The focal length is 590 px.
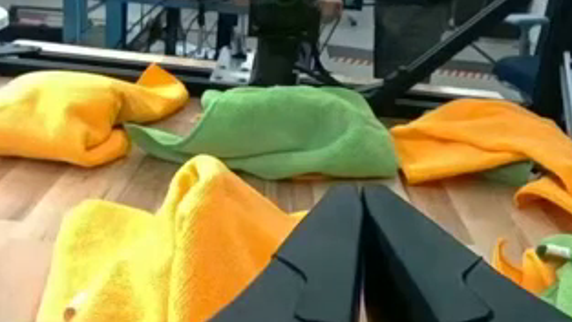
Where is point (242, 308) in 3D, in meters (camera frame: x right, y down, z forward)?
(-0.005, 0.015, 0.064)

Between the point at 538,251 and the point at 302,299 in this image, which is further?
the point at 538,251

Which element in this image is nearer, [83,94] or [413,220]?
[413,220]

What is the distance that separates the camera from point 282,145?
0.563 metres

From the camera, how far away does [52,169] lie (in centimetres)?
53.5

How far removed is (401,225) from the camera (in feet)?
0.282

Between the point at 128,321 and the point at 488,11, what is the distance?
58.4cm

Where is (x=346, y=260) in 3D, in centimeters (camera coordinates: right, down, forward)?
(0.8, 1.2, 7.4)

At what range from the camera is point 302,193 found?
54.2cm

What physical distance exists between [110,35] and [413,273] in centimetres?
201.6

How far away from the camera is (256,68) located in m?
0.754

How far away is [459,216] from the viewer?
52.9 cm

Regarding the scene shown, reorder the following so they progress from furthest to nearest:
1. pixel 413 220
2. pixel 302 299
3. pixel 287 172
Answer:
pixel 287 172
pixel 413 220
pixel 302 299

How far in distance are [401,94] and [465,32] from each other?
0.113 metres

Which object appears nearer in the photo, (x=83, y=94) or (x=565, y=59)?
(x=83, y=94)

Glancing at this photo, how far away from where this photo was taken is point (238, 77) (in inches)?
30.86

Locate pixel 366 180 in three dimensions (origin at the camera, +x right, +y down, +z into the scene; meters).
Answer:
(0.079, 0.018, 0.582)

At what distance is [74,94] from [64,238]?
0.213m

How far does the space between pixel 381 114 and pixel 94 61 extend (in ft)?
1.303

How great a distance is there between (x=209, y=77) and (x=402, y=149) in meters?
0.302

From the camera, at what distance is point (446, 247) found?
3.07 inches

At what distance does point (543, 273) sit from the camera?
1.400 ft

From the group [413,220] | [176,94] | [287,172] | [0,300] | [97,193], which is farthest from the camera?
[176,94]
